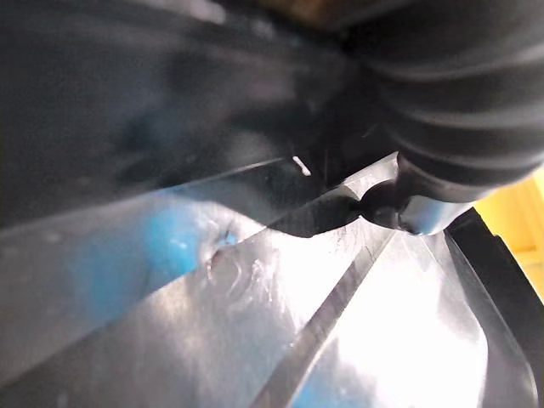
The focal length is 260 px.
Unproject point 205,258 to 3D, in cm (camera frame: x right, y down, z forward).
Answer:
(-2.1, 1.3, 7.2)

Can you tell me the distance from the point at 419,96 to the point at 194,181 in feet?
0.20

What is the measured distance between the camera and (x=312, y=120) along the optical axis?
0.08 metres

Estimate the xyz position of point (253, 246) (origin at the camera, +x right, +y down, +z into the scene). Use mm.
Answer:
(-8, 11, 82)

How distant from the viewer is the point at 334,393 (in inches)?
3.12

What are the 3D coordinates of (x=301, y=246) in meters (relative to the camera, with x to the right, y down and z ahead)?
(0.008, 0.012, 0.092)

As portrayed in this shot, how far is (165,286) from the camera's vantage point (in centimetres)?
6.4

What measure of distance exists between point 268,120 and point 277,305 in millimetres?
54

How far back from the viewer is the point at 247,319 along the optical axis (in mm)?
73

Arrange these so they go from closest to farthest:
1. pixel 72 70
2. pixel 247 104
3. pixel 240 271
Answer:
1. pixel 72 70
2. pixel 247 104
3. pixel 240 271

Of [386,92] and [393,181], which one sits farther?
[393,181]

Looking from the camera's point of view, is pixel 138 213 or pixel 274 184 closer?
pixel 138 213

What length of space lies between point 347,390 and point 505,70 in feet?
0.29

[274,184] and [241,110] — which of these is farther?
[274,184]

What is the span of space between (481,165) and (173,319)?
0.07 metres

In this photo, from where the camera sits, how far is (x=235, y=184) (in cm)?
8.5

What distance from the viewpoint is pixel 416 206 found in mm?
73

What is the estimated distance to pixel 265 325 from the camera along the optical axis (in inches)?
2.96

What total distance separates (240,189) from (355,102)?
1.71 inches

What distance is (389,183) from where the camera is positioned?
86mm

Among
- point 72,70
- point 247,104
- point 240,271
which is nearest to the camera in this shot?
point 72,70

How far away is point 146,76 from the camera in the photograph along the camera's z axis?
3.9 cm
